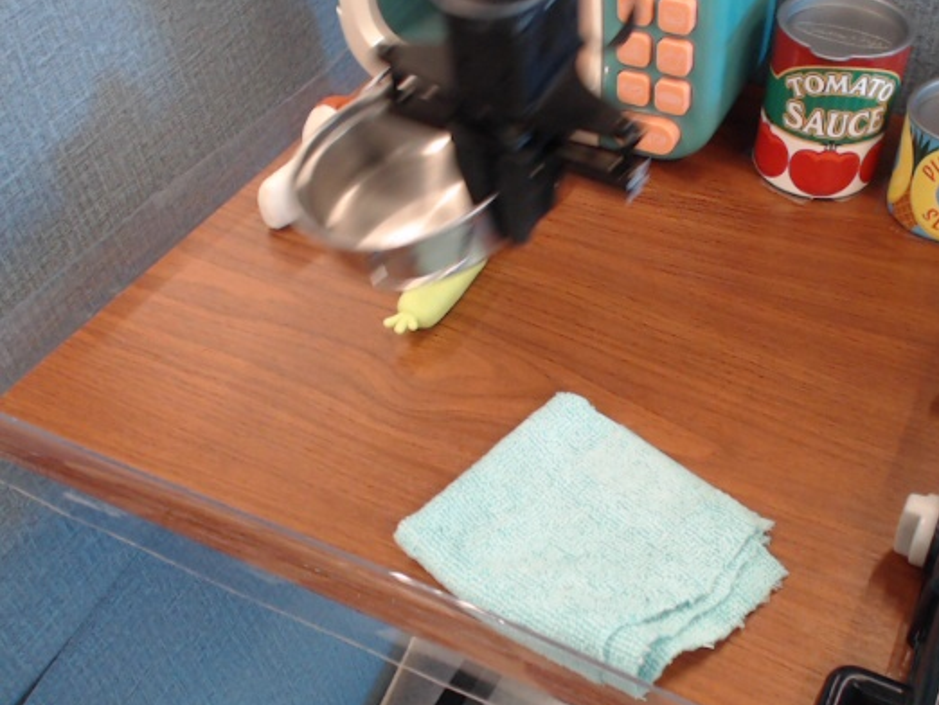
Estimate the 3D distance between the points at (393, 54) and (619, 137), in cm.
9.1
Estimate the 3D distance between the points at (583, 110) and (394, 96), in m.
0.077
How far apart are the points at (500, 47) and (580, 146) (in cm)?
5.1
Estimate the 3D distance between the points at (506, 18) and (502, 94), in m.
0.034
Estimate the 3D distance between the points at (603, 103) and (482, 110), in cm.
4.1
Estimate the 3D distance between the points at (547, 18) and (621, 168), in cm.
5.5
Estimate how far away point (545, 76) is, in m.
0.374
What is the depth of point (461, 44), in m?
0.354
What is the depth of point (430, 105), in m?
0.399
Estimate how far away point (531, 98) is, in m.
0.369
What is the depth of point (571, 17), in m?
0.376
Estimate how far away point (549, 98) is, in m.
0.374
